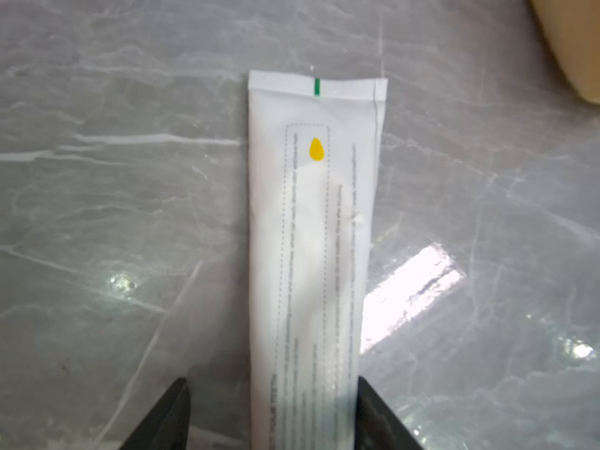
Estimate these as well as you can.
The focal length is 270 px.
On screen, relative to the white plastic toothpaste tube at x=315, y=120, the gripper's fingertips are lower.
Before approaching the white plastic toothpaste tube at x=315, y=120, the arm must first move 14 mm right and 80 mm up.
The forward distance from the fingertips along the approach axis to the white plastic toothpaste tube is 37 mm.
